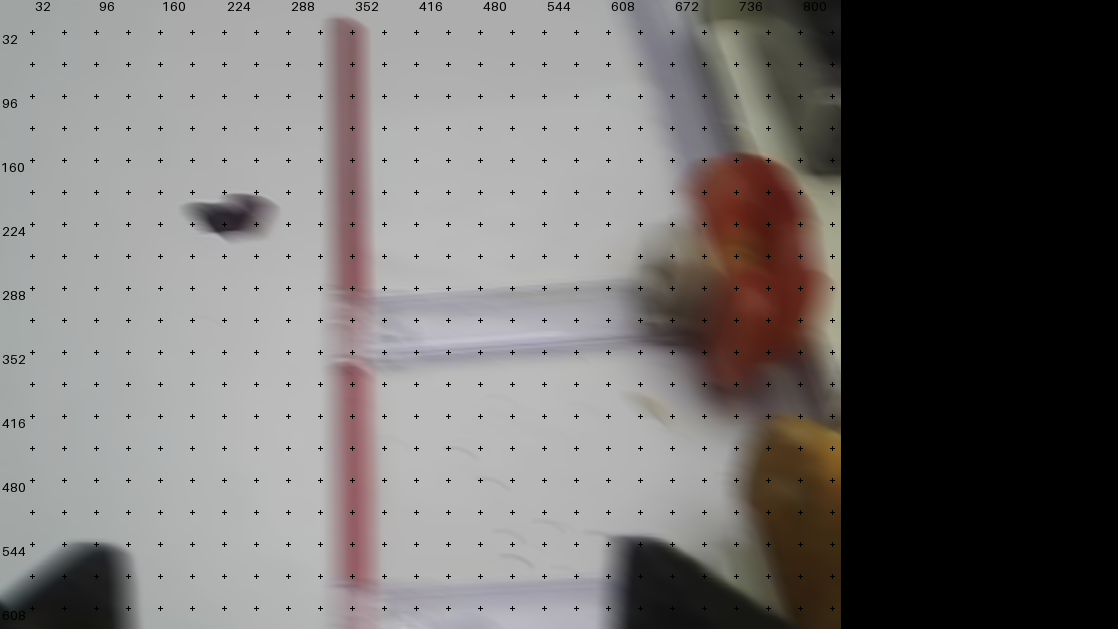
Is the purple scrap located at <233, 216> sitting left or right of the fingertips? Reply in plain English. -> From what I can see, left.
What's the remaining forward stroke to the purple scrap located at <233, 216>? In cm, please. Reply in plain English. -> Around 35.3 cm forward.
